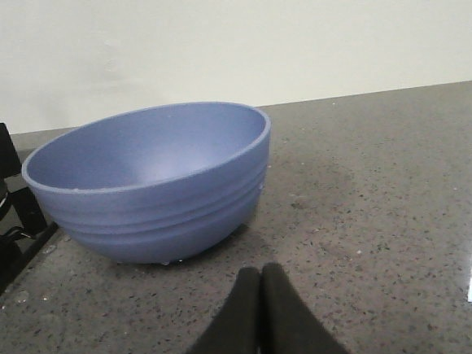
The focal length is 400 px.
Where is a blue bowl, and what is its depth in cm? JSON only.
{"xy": [149, 185], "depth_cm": 18.9}
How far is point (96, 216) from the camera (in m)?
0.195
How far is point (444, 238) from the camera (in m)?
0.243
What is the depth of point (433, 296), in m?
0.202
